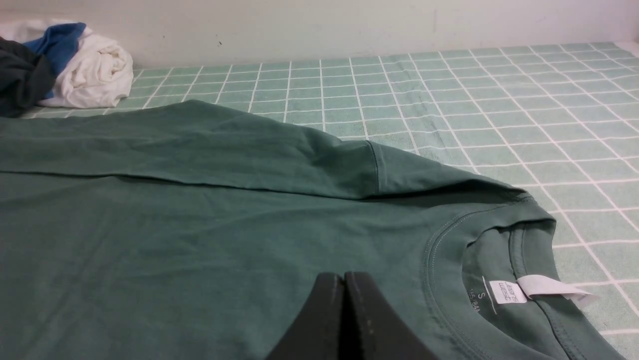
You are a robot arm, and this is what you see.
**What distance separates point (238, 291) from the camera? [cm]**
32.9 cm

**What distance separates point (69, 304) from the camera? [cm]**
32.5 cm

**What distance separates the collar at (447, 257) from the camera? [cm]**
34.4 cm

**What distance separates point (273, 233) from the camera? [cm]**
38.1 cm

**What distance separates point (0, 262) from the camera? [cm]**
36.3 cm

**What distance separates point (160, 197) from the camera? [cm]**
43.1 cm

